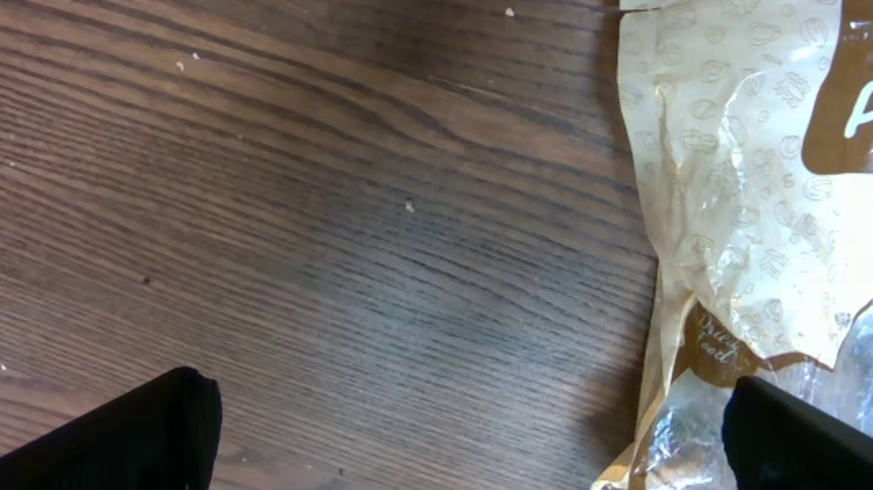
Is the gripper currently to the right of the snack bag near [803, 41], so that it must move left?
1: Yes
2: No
2
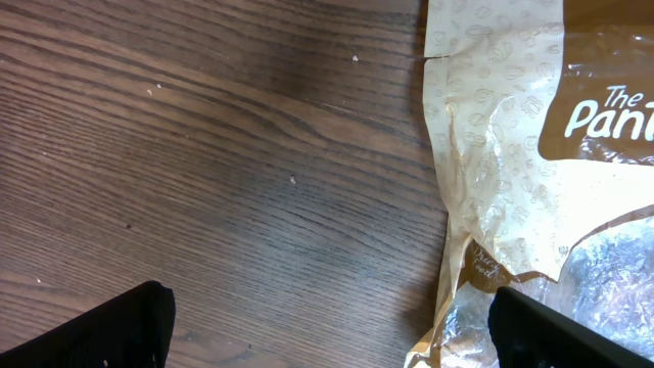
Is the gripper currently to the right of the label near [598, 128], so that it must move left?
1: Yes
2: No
2
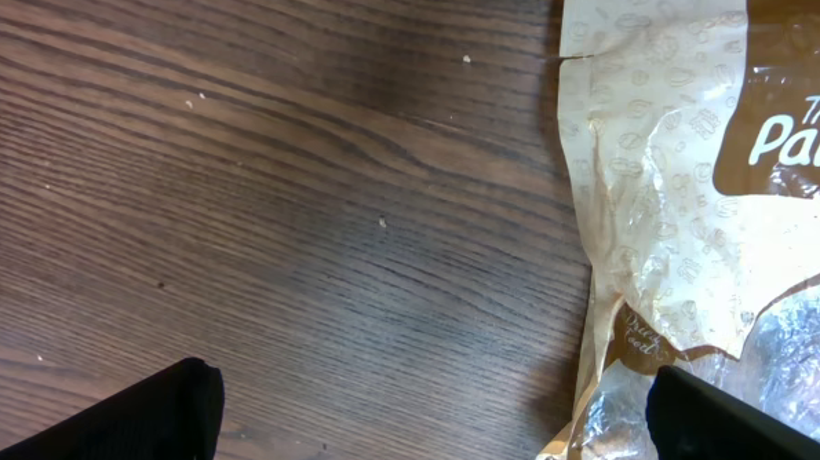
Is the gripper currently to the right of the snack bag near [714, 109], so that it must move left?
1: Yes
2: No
2
